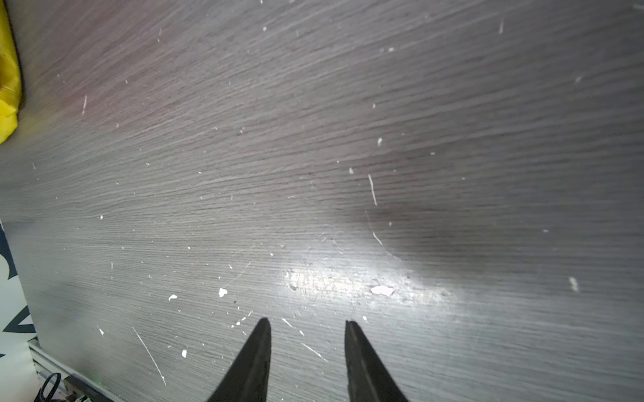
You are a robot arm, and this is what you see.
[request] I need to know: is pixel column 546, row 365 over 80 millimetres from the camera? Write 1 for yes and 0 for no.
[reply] 1
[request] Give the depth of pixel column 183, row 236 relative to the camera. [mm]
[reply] About 205 millimetres.
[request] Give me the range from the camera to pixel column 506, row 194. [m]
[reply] About 0.101 metres.
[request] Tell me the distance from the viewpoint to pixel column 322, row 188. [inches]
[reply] About 5.5 inches.
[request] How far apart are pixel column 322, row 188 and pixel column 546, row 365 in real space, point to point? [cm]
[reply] About 13.5 centimetres.
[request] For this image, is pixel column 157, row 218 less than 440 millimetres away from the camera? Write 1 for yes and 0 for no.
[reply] 1
